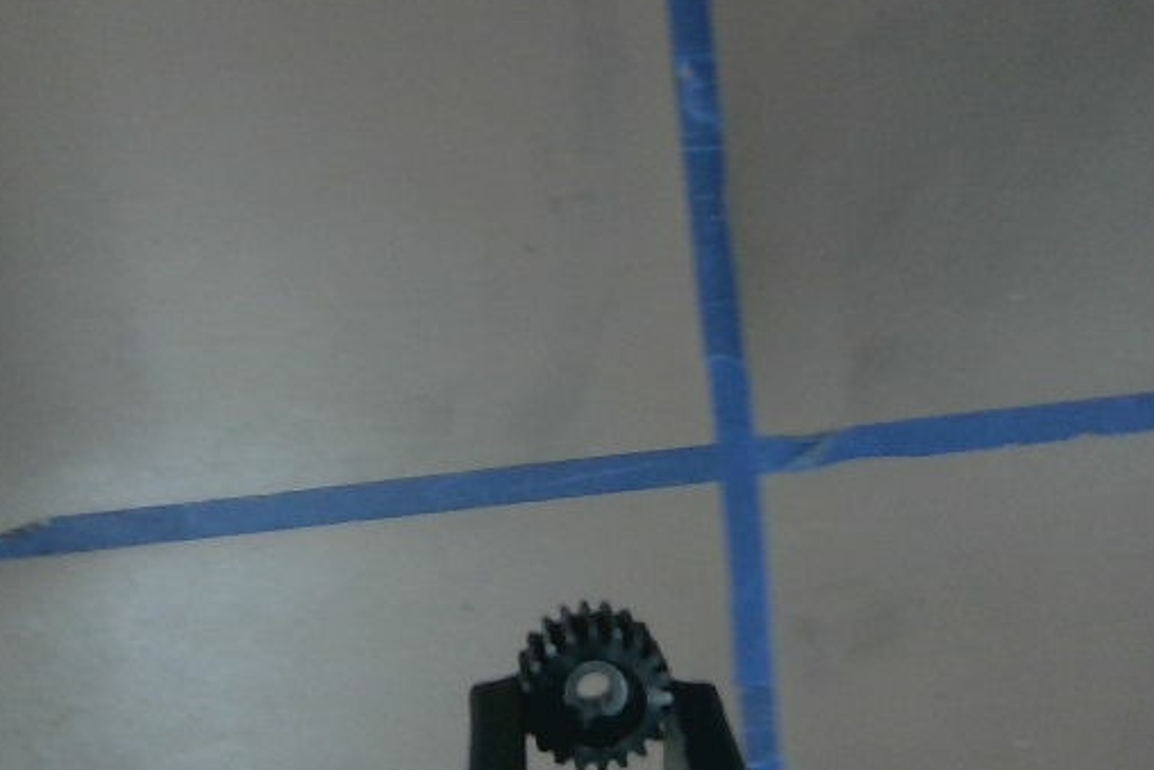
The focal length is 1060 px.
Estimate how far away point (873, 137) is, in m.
0.250
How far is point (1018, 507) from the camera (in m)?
0.270
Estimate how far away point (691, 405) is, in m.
0.264
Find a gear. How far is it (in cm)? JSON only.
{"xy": [594, 668], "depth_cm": 15.1}
